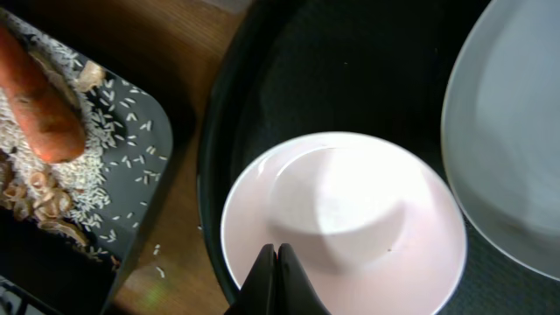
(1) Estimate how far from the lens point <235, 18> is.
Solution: Estimated at 6.7 in.
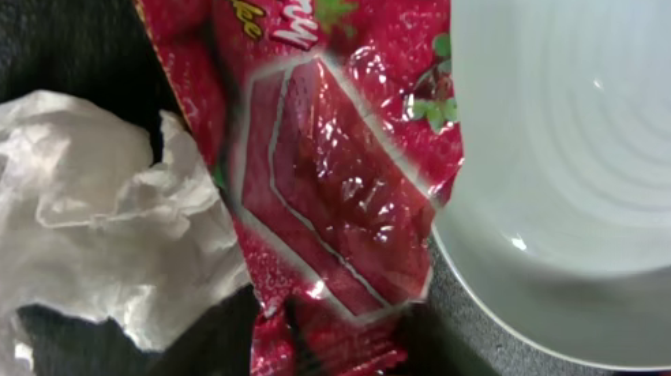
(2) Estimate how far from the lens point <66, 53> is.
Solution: Estimated at 3.4 in.
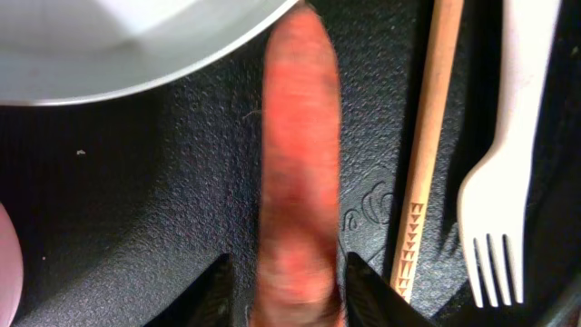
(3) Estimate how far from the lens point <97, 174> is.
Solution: Estimated at 3.8 in.
